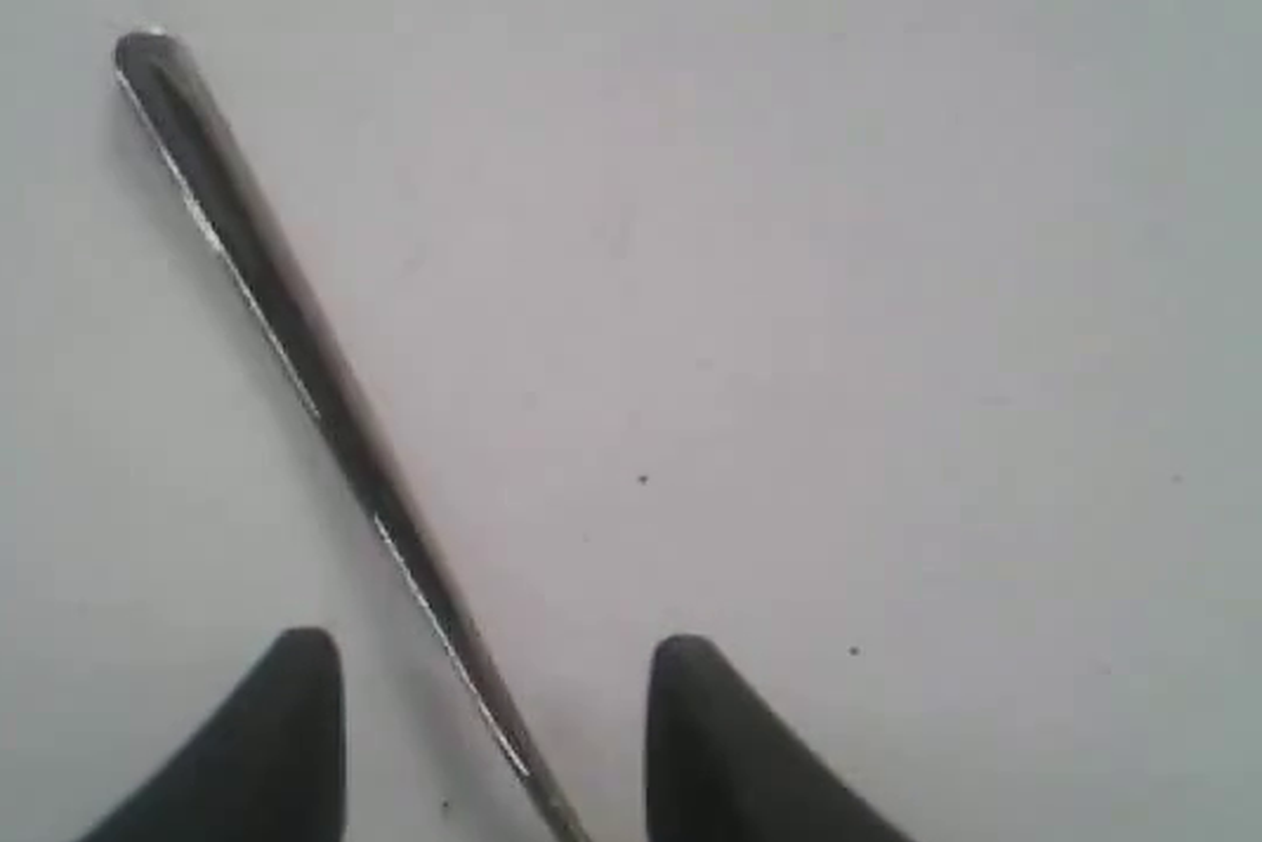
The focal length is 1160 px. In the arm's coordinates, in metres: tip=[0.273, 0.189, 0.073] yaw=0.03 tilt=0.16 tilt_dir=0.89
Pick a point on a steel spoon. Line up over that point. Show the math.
Steel spoon: pixel (321, 371)
Spot straight below the gripper: (447, 564)
Error right in the picture ≈ -0.020 m
Error up in the picture ≈ 0.033 m
Picture right, in the arm's axes = (cos(yaw), sin(yaw)) = (cos(0.03), sin(0.03)) = (1.000, 0.030)
Picture up, in the arm's axes = (-sin(yaw), cos(yaw)) = (-0.030, 1.000)
Move = error right × picture right + error up × picture up = -0.020 × (1.000, 0.030) + 0.033 × (-0.030, 1.000) = (-0.021, 0.032) m
Target = tip + move = (0.273, 0.189) + (-0.021, 0.032) = (0.252, 0.221) m
Distance to move = √((-0.021)² + 0.032²) = 0.038 m
Lined up already (within 0.02 m)? 0.038 ≥ 0.02, so no
